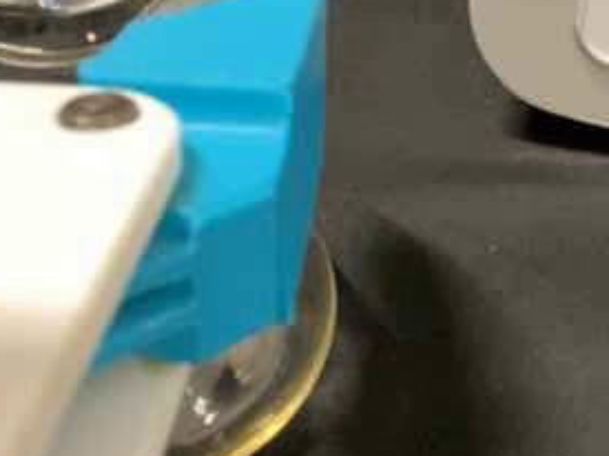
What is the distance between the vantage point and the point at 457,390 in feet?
0.74

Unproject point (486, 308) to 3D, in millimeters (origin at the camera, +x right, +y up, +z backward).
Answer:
(45, -20, -239)

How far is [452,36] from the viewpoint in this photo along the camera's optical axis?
1.024 feet

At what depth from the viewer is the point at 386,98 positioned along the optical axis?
29.5 centimetres

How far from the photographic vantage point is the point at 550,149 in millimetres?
274

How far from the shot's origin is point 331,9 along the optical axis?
12.88 inches

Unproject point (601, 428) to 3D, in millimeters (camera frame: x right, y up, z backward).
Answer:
(66, -45, -215)

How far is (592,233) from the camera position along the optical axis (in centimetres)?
24.9

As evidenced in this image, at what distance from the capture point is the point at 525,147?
0.904 feet

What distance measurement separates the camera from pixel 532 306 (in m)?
0.24

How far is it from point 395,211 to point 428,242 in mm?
15

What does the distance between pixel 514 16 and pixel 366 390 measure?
10.3cm

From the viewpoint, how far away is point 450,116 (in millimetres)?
287

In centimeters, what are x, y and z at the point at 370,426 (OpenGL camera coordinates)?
(1.5, -4.4, -22.3)
